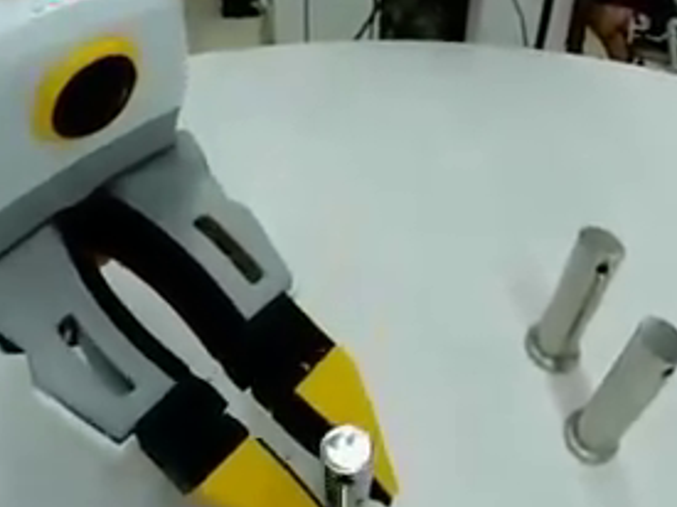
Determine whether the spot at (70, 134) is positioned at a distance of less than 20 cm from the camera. Yes
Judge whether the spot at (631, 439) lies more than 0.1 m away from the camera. Yes
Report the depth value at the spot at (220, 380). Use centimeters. 21 cm
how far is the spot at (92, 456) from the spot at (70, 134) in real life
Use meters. 0.13 m
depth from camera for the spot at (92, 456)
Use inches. 7 in
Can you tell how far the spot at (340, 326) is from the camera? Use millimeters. 227 mm
